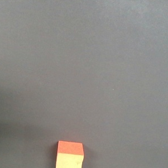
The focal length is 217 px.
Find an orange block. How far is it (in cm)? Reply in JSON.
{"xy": [70, 159], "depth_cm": 49.6}
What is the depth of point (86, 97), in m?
0.511
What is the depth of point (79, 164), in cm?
49.9
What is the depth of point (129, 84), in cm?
49.8
